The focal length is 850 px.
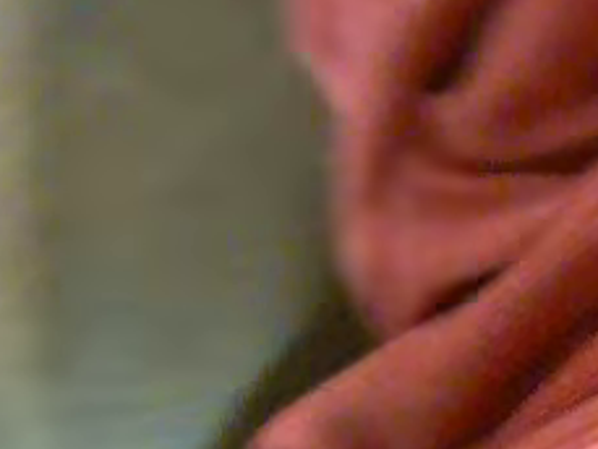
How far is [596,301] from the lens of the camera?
102 millimetres

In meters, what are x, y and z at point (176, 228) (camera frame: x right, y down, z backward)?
(-0.016, 0.001, -0.110)

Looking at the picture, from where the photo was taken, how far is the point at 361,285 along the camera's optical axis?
0.365 ft

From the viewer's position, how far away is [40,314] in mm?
111

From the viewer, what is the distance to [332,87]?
0.107 meters

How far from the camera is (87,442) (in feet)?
0.375

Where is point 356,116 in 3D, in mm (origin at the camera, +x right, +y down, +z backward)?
(7, -13, -107)

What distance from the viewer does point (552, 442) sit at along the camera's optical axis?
3.53 inches

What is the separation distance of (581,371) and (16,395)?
0.238ft

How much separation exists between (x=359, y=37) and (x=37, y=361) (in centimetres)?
5.9

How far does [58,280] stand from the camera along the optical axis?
4.35 inches

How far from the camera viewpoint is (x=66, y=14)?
0.105m

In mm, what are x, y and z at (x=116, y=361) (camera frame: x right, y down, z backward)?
(-24, 18, -113)

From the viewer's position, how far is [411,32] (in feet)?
0.345

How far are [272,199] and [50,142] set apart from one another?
2.9 cm

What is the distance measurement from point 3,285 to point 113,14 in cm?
3.7

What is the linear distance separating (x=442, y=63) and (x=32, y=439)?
74 millimetres
